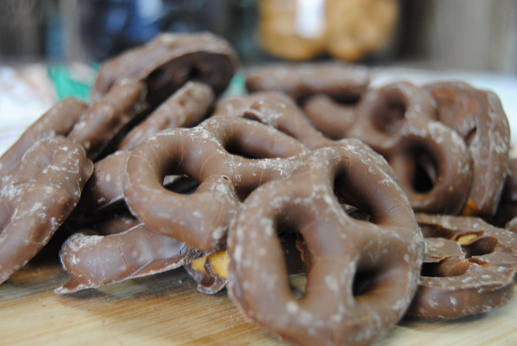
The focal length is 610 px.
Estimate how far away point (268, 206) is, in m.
0.13
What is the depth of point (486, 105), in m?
0.18
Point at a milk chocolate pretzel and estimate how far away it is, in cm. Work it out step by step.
Location: (207, 169)
Endpoints: (130, 208), (294, 139)
Apparent span = √((294 − 130)² + (208 − 139)²) = 178 px
True span ≈ 4.2 cm
Distance = focal length × true span ÷ apparent span = 610 × 4.2 ÷ 178 = 14.4 cm
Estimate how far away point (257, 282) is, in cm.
12.1
